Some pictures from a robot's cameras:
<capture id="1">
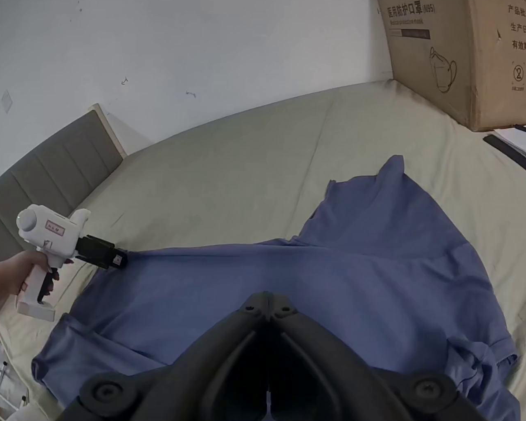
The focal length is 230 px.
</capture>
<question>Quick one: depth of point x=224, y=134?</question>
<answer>The camera is 31.7 in from point x=224, y=134.</answer>
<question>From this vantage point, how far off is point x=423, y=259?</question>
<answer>Maybe 8.7 in.</answer>
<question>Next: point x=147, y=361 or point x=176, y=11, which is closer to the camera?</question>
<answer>Point x=147, y=361, by the look of it.</answer>
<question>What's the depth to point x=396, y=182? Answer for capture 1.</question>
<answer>12.5 in, roughly.</answer>
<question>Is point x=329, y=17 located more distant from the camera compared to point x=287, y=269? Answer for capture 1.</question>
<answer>yes</answer>
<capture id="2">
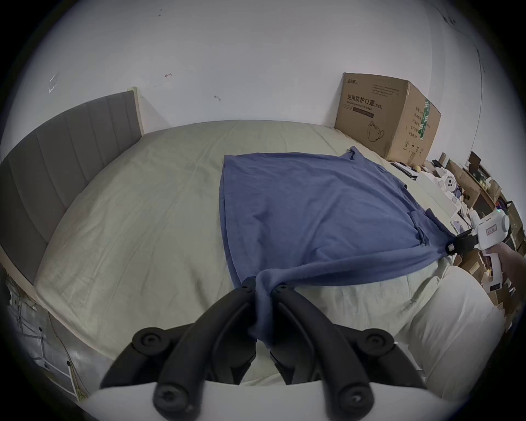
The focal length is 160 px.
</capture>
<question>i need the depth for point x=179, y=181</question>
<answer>Its depth is about 13.9 in.</answer>
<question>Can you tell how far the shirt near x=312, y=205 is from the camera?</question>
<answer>Close to 12.0 in.</answer>
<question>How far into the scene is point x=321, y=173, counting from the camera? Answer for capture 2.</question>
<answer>Somewhere near 16.2 in.</answer>
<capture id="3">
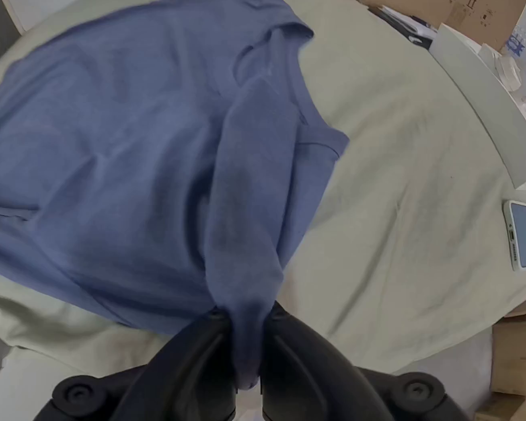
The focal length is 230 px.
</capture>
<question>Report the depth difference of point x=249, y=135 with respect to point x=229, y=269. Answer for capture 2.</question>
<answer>Point x=249, y=135 is farther by 17.5 in.</answer>
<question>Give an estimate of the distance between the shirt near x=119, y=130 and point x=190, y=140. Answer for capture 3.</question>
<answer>About 2.6 in apart.</answer>
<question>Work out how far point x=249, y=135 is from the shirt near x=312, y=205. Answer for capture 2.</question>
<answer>I get 19.8 in.</answer>
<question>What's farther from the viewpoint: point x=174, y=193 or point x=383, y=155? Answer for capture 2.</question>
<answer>Point x=383, y=155 is further.</answer>
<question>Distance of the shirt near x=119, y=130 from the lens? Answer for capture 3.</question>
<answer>That's 6.0 in.</answer>
